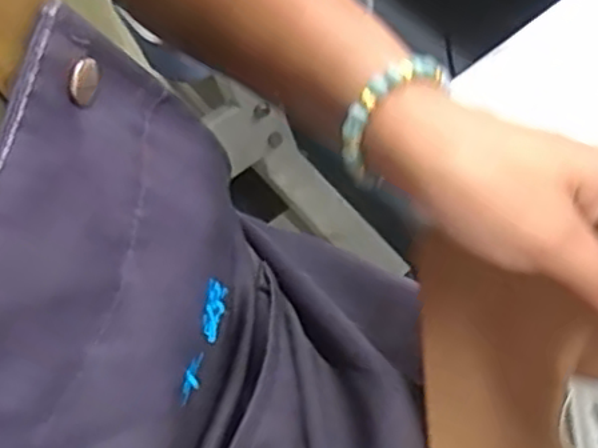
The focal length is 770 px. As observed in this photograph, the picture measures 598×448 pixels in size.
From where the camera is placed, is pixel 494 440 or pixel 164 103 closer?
pixel 164 103

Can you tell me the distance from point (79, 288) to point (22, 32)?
62mm

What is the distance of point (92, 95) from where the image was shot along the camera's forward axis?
20.7cm

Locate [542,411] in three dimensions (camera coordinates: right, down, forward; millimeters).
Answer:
(99, 77, 305)

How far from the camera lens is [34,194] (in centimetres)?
18.9

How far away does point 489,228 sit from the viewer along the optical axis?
26.3cm

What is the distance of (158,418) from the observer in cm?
22.0

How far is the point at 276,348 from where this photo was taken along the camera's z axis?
0.34m

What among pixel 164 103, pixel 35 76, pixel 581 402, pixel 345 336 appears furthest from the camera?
pixel 345 336

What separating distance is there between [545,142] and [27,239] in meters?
0.17

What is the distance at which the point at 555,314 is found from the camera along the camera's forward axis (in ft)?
0.94

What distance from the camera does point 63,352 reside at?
19.9cm

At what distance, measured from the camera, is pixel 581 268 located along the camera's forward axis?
256mm

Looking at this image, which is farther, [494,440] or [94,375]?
[494,440]

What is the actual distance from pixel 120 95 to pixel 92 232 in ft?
0.13

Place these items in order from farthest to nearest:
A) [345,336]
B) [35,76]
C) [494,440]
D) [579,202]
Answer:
[345,336] > [494,440] > [579,202] > [35,76]

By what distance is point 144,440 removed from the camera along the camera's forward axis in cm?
22.0

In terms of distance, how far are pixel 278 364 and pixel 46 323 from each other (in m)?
0.16

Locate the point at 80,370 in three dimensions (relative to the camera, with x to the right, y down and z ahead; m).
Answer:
(-0.052, 0.036, 0.204)

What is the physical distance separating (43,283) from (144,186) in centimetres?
4.0

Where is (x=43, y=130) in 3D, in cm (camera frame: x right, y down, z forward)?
(-5.7, -2.2, 19.1)

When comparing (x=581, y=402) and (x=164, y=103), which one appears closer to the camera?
(x=164, y=103)

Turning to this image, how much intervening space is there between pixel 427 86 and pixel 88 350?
0.516 ft
